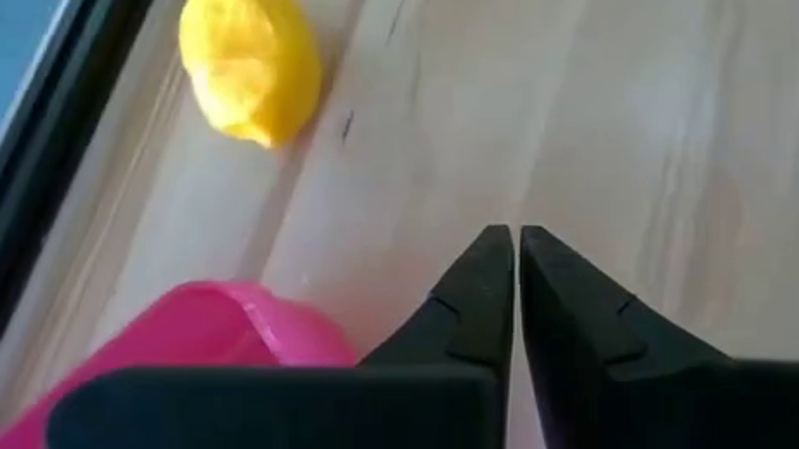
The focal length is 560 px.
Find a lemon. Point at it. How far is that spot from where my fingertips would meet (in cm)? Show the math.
Where the fingertips would meet: pixel (520, 255), depth ≈ 11.0 cm
Lemon: pixel (246, 33), depth ≈ 19.0 cm
Ahead = object depth − fingertip depth = 19.0 − 11.0 = 8.0 cm
Right of the fingertips ≈ -8.5 cm
Down from the fingertips ≈ -6.1 cm
Straight-line distance = √(ahead² + right² + down²) = √(8.0² + (-8.5)² + (-6.1)²) = 13.2 cm
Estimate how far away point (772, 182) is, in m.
0.20
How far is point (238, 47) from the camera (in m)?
0.19
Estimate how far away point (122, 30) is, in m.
0.24
